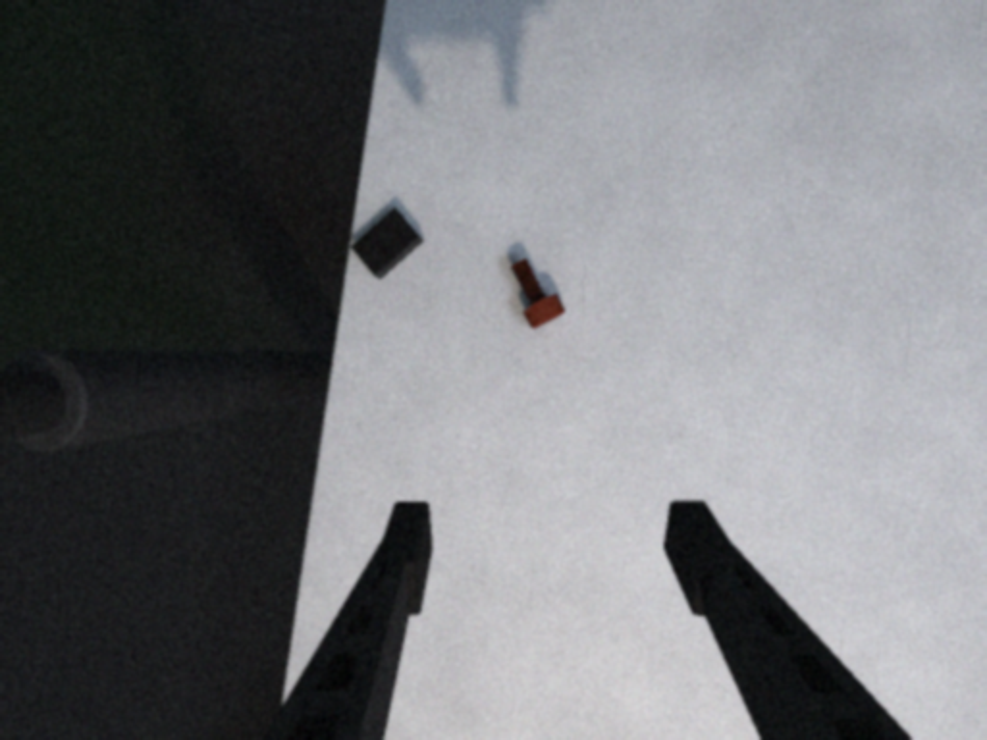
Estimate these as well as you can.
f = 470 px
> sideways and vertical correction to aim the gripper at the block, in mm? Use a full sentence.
To line the gripper up with the block, it should move 102 mm to the left and 29 mm up.
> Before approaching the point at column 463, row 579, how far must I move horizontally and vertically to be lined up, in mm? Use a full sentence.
In the plane perpendicular to the gripper's axis, the tool must move to align with the point at column 463, row 579 by 41 mm to the left and 236 mm down.
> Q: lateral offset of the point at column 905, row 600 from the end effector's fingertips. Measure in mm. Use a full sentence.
Laterally, the point at column 905, row 600 lies away from the gripper tips by 300 mm to the right.
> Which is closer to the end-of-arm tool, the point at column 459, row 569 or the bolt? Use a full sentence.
Among the point at column 459, row 569 and the bolt, the end effector's fingertips are closer to the bolt.
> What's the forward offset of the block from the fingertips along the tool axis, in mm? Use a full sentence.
Along the tool axis, the block sits beyond the tool tip by 295 mm.
